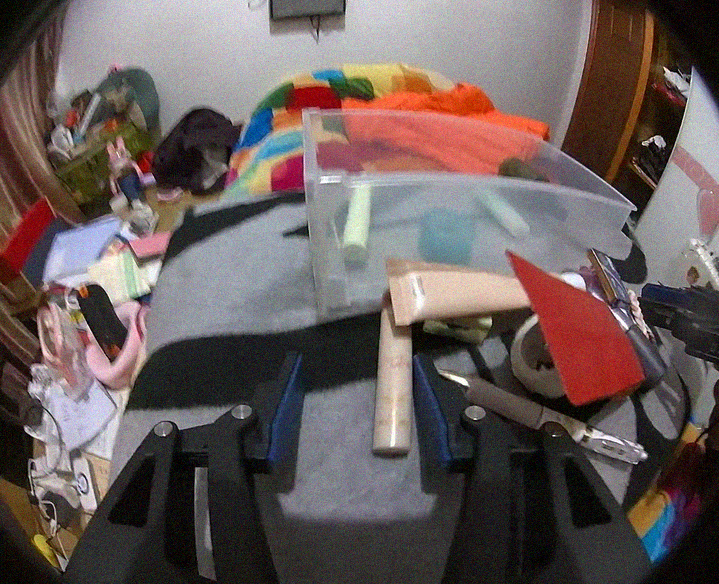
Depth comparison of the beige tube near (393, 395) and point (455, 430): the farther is the beige tube near (393, 395).
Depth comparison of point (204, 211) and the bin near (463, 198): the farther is point (204, 211).
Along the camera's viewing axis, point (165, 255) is 18.9 cm out.
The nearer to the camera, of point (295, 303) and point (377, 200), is point (377, 200).
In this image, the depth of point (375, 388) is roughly 11.9 cm.
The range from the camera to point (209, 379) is 11.3 cm.
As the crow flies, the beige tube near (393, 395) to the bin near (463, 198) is 8.9 cm.
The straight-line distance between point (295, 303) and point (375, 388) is 6.4 cm.
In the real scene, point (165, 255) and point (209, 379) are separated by 13.9 cm, point to point.
